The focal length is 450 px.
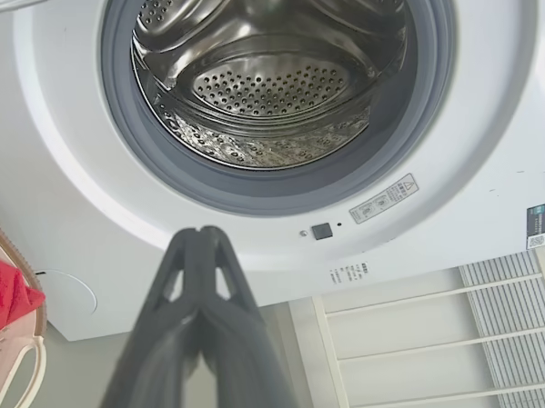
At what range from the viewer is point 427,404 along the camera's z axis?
2.021 metres

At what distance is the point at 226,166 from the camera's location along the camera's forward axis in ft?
1.861

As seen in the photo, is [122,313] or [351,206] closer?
[351,206]

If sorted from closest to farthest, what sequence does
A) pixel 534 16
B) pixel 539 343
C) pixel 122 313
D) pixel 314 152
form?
pixel 534 16 < pixel 314 152 < pixel 122 313 < pixel 539 343

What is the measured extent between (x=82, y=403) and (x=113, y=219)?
15.82 inches

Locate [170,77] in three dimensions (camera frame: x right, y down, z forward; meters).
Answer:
(-0.197, -0.242, 0.848)

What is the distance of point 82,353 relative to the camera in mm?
766

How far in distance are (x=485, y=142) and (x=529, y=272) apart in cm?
175.4

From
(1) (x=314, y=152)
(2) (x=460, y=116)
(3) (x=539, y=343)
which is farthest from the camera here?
(3) (x=539, y=343)

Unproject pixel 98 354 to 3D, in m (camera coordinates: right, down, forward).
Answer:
(-0.329, 0.287, 0.810)

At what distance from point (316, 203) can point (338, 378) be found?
5.893 feet

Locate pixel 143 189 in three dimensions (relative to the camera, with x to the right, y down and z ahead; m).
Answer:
(-0.158, -0.017, 0.531)

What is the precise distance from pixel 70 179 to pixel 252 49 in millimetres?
451

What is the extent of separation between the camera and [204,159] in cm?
55.1

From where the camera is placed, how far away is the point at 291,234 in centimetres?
57.8

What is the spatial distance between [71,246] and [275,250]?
0.270m

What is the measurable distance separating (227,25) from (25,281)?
545mm

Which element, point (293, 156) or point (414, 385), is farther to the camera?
point (414, 385)

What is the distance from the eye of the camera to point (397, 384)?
2060mm

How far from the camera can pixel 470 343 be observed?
201.4 centimetres

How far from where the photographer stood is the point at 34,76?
44.0cm

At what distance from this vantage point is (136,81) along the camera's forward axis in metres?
0.461

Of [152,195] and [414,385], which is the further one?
[414,385]
